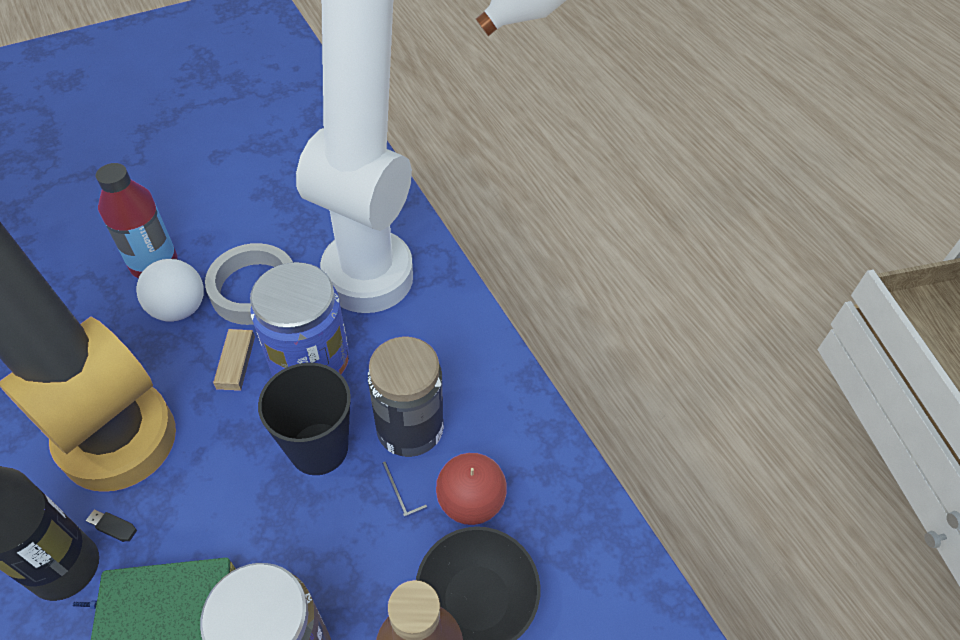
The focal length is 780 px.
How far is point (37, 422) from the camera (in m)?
0.63
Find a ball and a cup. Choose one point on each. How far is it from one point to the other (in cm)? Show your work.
Ball: pixel (170, 290), depth: about 80.4 cm
Cup: pixel (308, 414), depth: about 76.4 cm
Gap across the image: about 19.5 cm
Depth gap = 80.4 - 76.4 = 4.0 cm
Total distance = sqrt(gap across the image^2 + depth gap^2) = sqrt(19.5^2 + 4.0^2) = 19.9 cm
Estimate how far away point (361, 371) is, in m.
0.82
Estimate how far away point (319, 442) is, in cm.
67.9
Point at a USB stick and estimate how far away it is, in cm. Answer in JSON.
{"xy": [112, 525], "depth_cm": 70.8}
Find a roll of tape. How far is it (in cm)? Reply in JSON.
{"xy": [232, 265], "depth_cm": 88.7}
